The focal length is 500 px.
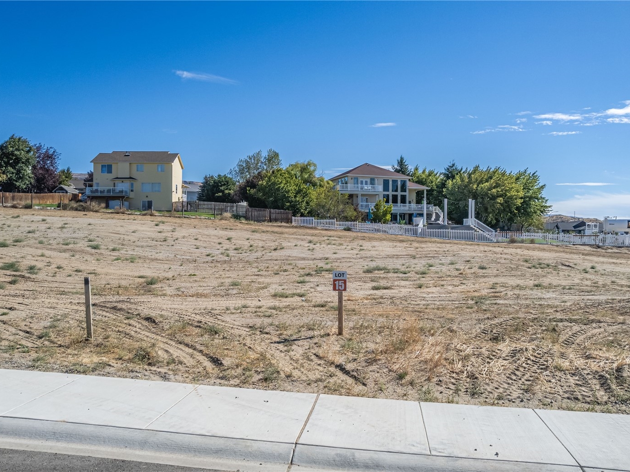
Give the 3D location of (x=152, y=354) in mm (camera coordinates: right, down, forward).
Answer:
(-2956, 2155, 9153)

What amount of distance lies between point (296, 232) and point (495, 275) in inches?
852

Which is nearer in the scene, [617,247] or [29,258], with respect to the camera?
[29,258]

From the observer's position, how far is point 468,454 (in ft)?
17.8

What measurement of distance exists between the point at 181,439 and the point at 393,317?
26.0 feet

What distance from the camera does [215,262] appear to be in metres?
23.9

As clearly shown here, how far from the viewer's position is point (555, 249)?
38.3 meters

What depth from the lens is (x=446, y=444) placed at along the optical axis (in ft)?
18.4

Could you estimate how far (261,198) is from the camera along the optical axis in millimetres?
57608

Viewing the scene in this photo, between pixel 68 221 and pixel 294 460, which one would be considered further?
pixel 68 221

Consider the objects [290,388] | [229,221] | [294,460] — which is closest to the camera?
[294,460]

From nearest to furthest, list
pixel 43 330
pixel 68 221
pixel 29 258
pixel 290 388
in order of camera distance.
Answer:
pixel 290 388, pixel 43 330, pixel 29 258, pixel 68 221

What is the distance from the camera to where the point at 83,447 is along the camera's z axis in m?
5.74

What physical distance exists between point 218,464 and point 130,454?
3.44 ft

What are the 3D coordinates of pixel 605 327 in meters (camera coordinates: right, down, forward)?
(7.04, 2.21, 12.07)

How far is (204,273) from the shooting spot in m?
20.7

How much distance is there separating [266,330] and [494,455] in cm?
649

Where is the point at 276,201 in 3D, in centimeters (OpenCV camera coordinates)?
(-424, -384, 5549)

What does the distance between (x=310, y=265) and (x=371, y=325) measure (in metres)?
11.9

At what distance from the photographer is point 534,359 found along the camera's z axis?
926 centimetres

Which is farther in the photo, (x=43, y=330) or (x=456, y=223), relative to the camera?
(x=456, y=223)

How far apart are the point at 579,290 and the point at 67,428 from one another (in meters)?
17.5

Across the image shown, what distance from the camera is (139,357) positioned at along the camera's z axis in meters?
9.02
